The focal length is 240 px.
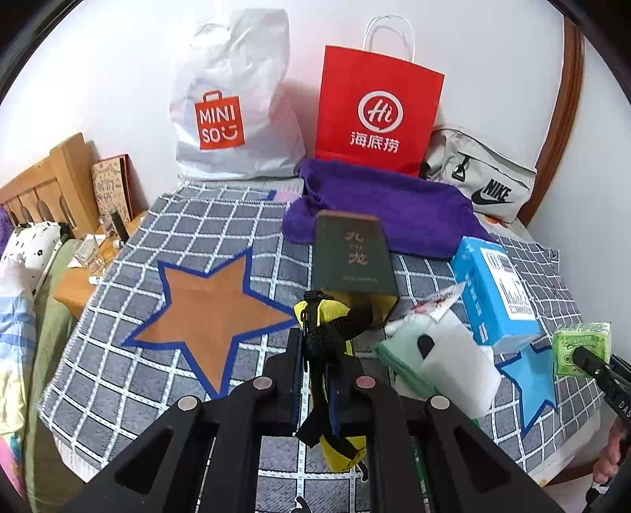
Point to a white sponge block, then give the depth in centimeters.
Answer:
(457, 367), 16.4 centimeters

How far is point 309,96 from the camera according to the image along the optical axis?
42.9cm

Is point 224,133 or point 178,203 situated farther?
point 178,203

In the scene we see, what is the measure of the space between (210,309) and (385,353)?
181mm

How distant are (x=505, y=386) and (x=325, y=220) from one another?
302 millimetres

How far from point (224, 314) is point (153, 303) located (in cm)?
9.0

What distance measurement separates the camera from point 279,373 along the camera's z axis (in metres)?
0.083

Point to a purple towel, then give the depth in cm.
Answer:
(382,205), 41.1 cm

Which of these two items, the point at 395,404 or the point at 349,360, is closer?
the point at 395,404

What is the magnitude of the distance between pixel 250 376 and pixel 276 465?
0.085 m

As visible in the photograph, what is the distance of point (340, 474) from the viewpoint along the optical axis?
0.148m

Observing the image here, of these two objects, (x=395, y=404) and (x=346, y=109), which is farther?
(x=346, y=109)

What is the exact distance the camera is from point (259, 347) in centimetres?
22.2

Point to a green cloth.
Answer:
[398, 363]

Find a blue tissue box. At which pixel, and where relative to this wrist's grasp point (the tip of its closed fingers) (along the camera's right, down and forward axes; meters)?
(497,292), offset (0.222, -0.014, 0.097)

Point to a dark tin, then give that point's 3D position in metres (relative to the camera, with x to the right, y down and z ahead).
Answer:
(351,256), at (0.038, -0.017, 0.229)

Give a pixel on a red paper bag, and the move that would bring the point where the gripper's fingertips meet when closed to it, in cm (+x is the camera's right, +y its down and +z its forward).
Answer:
[374,114], offset (11.7, -33.0, 23.6)

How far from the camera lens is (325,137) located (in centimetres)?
41.6

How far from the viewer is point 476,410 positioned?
0.489 feet

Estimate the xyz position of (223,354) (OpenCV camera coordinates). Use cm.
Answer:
(-8.4, 7.6, 21.1)

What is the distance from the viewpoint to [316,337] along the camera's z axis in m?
0.099

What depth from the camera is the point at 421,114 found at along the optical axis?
1.157 ft

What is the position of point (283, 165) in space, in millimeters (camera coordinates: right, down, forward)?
(-51, -200, 412)
